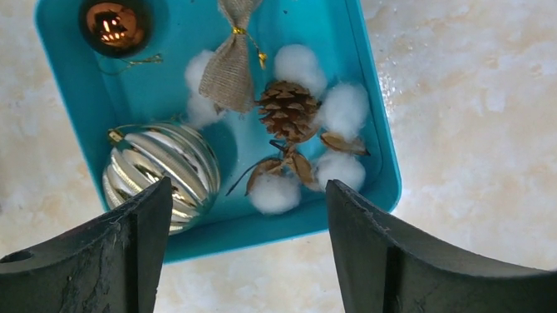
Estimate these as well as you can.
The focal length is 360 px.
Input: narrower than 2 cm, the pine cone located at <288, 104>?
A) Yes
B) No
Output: B) No
